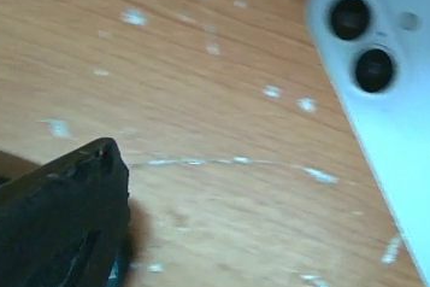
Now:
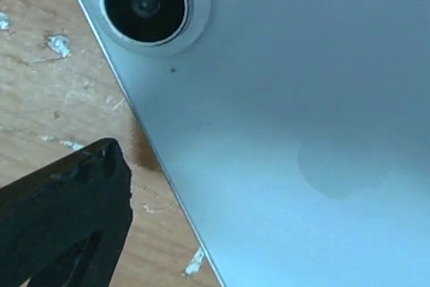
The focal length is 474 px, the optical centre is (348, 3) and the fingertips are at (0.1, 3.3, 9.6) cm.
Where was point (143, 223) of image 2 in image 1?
[355, 226]
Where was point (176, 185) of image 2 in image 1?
[386, 188]
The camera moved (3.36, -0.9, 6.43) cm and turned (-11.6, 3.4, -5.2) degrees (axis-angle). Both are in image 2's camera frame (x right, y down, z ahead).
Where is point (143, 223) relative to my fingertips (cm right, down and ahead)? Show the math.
In image 1: (355, 226)
Lens distortion: small
Corrected for the turn = (355, 226) rotated by (11.6, -3.4, 5.2) degrees = (313, 117)
Parallax in x = 313 − 143 = 170 px
Pixels from centre = 313 − 348 = -35 px
Depth = (focal length × move right − pixels from centre × move ahead) ÷ parallax = (474 × 3.36 − (-35) × 6.43) ÷ 170 = (1592.64 − (-225.05)) ÷ 170 = 1817.69 ÷ 170 = 10.7 cm
Right of the camera = (x − centre x) × depth ÷ focal length = (143 − 348) × 10.7 ÷ 474 = -4.6 cm
Down from the camera = (y − centre y) × depth ÷ focal length = (223 − 3) × 10.7 ÷ 474 = 5.0 cm
Offset = (right, down, depth) − fingertips = (-4.6, 5.0, 10.7) − (0.1, 3.3, 9.6) = (-4.7, 1.7, 1.1) cm
Between the fingers? no
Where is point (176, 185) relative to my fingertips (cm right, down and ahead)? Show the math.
In image 1: (386, 188)
Lens distortion: small
Corrected for the turn = (386, 188) rotated by (11.6, -3.4, 5.2) degrees = (345, 85)
Parallax in x = 345 − 176 = 169 px
Pixels from centre = 345 − 348 = -3 px
Depth = (focal length × move right − pixels from centre × move ahead) ÷ parallax = (474 × 3.36 − (-3) × 6.43) ÷ 169 = (1592.64 − (-19.29)) ÷ 169 = 1611.93 ÷ 169 = 9.5 cm
Right of the camera = (x − centre x) × depth ÷ focal length = (176 − 348) × 9.5 ÷ 474 = -3.4 cm
Down from the camera = (y − centre y) × depth ÷ focal length = (185 − 3) × 9.5 ÷ 474 = 3.6 cm
Offset = (right, down, depth) − fingertips = (-3.4, 3.6, 9.5) − (0.1, 3.3, 9.6) = (-3.5, 0.3, -0.1) cm
Between the fingers? maybe
